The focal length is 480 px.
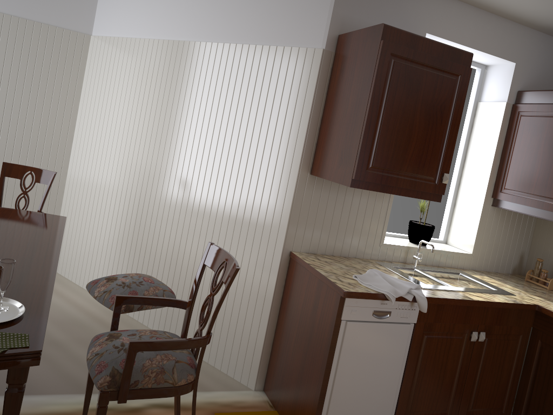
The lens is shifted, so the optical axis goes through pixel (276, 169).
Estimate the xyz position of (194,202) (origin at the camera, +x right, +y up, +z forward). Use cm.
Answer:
(-53, -21, 307)

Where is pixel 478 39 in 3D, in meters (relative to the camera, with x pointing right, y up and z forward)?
(1.25, 0.81, 2.97)

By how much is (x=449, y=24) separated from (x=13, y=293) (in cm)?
264

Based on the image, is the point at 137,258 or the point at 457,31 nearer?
the point at 457,31

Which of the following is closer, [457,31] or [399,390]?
[399,390]

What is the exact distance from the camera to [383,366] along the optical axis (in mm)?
2269

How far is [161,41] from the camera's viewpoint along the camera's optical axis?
11.0 ft

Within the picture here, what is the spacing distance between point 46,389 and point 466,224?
2683mm

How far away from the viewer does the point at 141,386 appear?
159 cm

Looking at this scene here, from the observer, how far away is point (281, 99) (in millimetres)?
2727

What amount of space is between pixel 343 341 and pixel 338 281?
26 centimetres

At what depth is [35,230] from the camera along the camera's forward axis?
2.29 meters

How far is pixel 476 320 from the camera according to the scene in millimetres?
2464

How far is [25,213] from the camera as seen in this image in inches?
101

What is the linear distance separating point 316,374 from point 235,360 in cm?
73

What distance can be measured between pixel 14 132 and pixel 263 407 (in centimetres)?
280

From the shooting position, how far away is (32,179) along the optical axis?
3000mm

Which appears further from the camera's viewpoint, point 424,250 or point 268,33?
point 424,250

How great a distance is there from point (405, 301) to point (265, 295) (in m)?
0.82

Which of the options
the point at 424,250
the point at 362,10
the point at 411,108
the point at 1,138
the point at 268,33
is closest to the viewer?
the point at 411,108

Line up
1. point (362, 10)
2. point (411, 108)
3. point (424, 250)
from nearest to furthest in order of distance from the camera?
point (411, 108)
point (362, 10)
point (424, 250)

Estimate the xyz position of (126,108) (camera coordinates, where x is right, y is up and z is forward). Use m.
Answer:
(-1.11, 0.45, 3.54)

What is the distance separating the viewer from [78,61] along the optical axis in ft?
12.6
